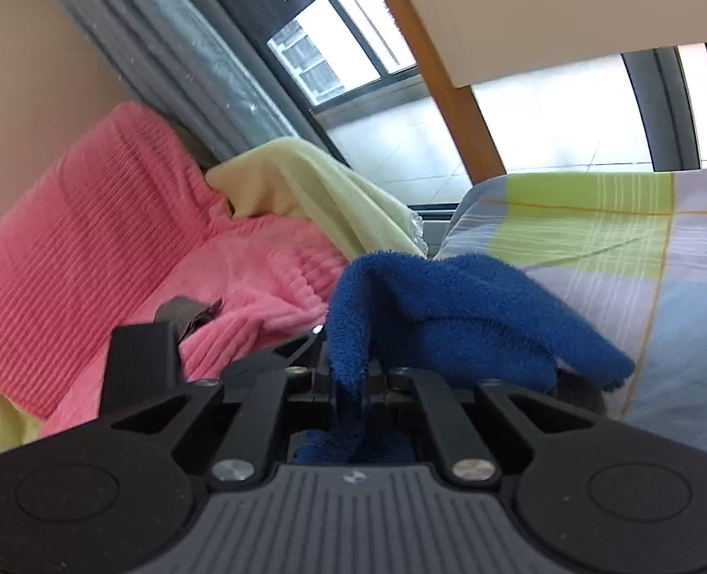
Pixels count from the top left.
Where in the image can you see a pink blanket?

<104, 243>

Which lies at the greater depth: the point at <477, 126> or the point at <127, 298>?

point at <127, 298>

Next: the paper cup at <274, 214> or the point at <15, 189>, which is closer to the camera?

Not in the image.

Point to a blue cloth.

<445, 308>

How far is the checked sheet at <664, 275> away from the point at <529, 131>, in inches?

62.5

